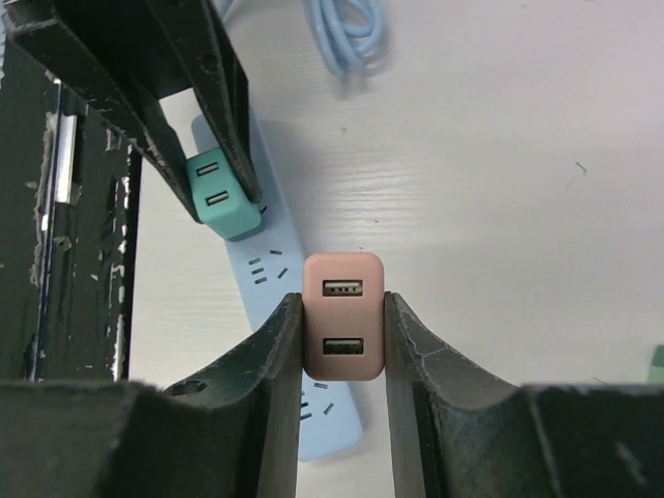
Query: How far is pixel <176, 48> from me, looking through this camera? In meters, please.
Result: 0.196
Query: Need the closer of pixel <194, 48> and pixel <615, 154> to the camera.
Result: pixel <194, 48>
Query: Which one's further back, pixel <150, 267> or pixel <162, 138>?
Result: pixel <150, 267>
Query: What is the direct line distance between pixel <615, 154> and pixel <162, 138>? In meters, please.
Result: 0.274
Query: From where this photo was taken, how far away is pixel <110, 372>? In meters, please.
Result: 0.309
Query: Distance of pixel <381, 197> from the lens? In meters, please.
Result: 0.301
